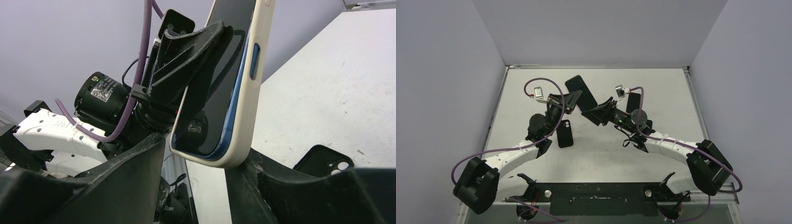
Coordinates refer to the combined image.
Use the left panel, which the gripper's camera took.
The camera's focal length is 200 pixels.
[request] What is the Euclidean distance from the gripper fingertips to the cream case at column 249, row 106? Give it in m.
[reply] 0.063
